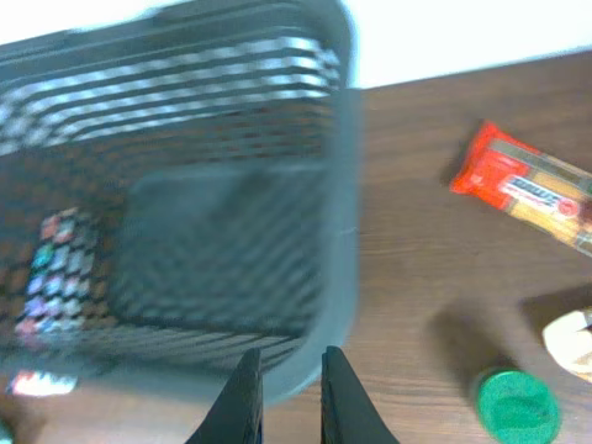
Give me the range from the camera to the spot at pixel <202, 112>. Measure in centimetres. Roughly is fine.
Around 47 centimetres.
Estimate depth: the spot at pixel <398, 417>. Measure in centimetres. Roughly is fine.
Around 45 centimetres.
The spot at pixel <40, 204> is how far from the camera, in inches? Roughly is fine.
Around 19 inches.
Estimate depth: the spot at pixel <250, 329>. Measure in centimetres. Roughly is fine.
Around 50 centimetres.
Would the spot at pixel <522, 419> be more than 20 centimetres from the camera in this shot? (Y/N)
Y.
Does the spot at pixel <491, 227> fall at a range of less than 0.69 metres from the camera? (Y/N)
Y.
